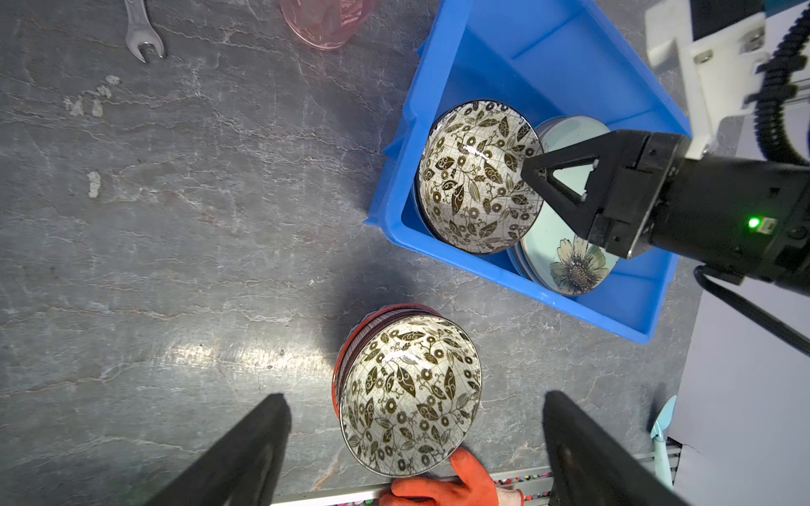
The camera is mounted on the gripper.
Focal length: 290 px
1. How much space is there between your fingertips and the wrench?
287 mm.
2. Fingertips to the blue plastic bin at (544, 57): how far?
346 mm.
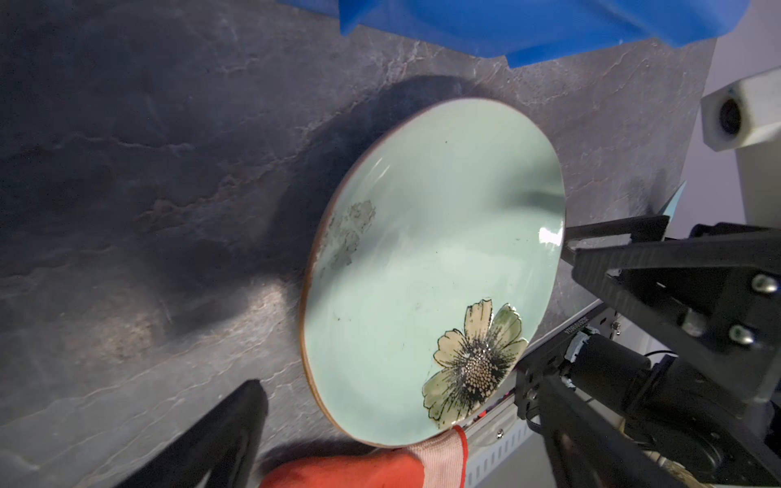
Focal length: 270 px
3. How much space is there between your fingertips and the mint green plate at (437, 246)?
88 mm.
